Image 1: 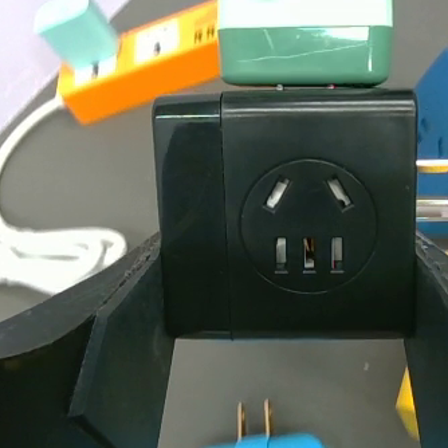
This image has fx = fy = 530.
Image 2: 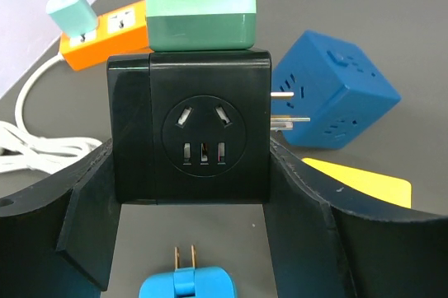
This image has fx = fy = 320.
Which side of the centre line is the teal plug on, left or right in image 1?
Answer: right
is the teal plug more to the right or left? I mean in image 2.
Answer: left
